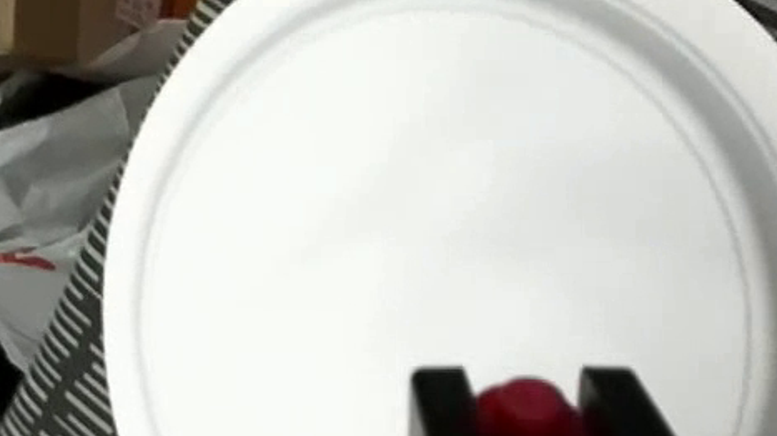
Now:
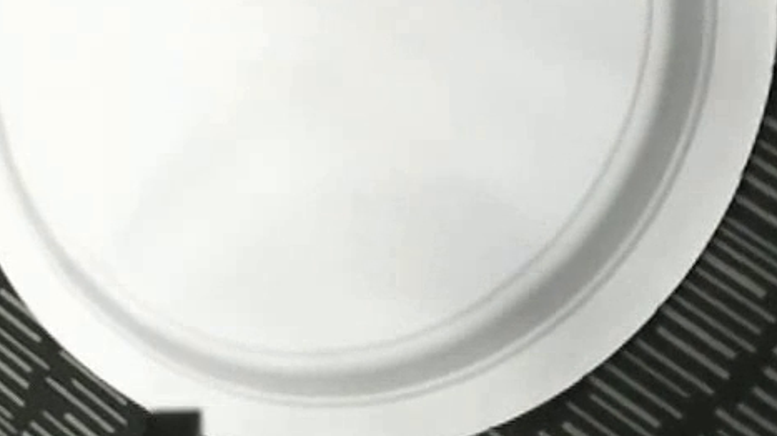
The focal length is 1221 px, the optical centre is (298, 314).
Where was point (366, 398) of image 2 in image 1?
out of view
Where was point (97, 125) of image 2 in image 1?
[239, 416]
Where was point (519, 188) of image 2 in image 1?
out of view
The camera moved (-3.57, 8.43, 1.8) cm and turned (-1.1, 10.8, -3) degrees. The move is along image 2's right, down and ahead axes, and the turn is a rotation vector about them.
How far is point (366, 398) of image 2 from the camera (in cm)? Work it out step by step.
Match in image 1: out of view, so can't triangulate
Depth ~ 36.8 cm
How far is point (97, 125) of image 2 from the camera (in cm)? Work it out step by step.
Match in image 1: (239, 416)
Lens distortion: small
With the camera's turn undone = (239, 416) rotated by (1.1, -10.8, 3) degrees = (-1, 385)
Shift in y = 385 - 125 = 260 px
Pixels from centre = 385 - 314 = 71 px
Depth = (focal length * move down - pixels from centre * move ahead) / shift = (1221 * 8.43 - 71 * 1.8) / 260 = (10293.03 - 127.8) / 260 = 10165.23 / 260 = 39.1 cm
